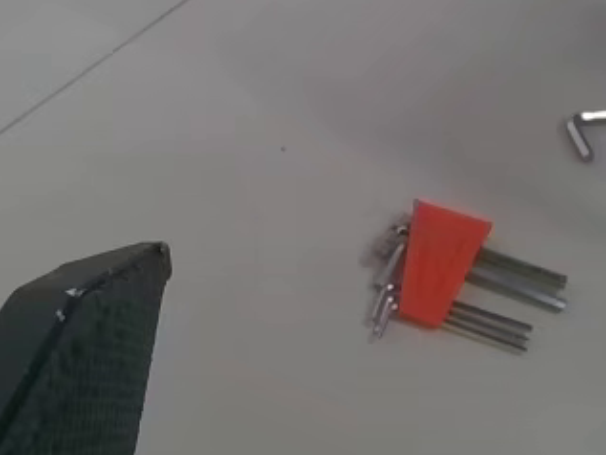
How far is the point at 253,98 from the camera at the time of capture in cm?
31.3

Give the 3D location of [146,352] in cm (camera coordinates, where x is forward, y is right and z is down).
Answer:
(9.3, -1.9, 1.5)

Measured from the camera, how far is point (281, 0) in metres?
0.362

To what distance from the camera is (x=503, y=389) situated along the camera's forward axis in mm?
229

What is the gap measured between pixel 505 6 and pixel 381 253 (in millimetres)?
178

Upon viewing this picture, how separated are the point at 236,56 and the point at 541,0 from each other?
163 millimetres

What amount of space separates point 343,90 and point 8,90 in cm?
13.3

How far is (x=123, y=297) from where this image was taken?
8.6cm

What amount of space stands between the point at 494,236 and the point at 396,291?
0.152 feet

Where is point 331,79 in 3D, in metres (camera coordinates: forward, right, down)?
(0.324, 0.013, -0.063)

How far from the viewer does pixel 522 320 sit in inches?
9.68

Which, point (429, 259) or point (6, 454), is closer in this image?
point (6, 454)

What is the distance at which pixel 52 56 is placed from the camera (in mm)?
322

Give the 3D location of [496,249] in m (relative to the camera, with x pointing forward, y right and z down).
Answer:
(0.266, 0.068, 0.008)

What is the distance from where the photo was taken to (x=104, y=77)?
1.033 feet

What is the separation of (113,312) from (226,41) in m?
0.271

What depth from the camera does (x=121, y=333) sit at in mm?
84

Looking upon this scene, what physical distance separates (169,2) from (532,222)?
19.5 centimetres

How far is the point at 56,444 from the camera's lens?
0.069 m
